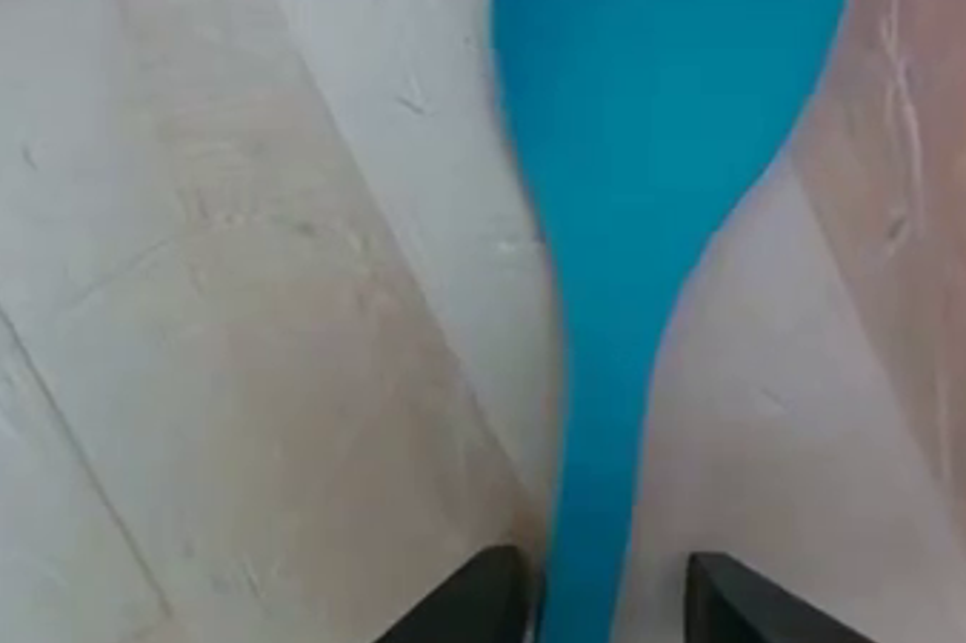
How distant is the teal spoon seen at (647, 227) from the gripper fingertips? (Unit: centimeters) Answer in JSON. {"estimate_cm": 4.2}
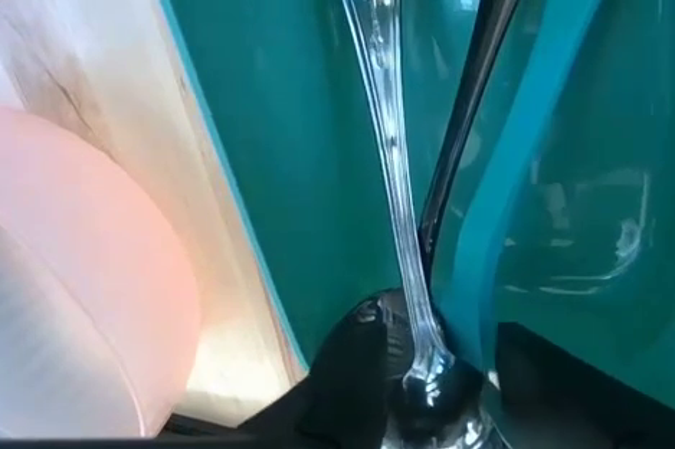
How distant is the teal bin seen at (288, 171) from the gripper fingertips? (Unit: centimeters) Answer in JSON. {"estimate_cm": 5.5}
